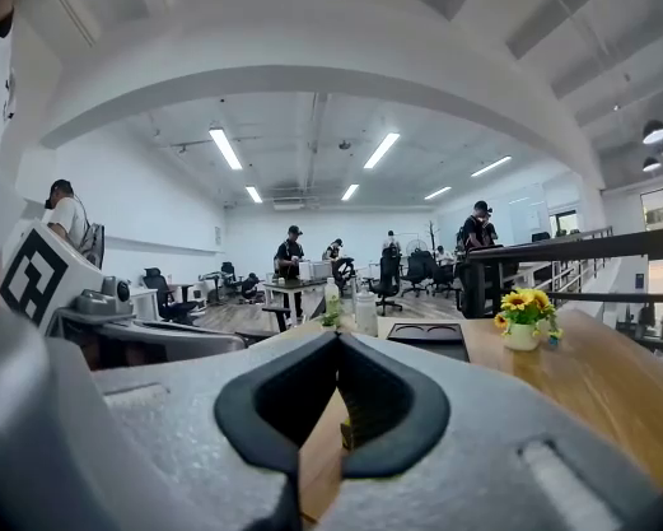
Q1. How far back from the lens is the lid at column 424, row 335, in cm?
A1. 48.4 cm

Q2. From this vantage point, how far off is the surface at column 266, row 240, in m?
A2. 5.664 m

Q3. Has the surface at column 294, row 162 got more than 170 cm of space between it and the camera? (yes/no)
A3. yes

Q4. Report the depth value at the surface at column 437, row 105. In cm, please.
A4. 103.5 cm

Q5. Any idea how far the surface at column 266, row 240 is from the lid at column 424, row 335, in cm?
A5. 571.5 cm

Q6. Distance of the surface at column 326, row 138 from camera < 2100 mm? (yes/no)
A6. no

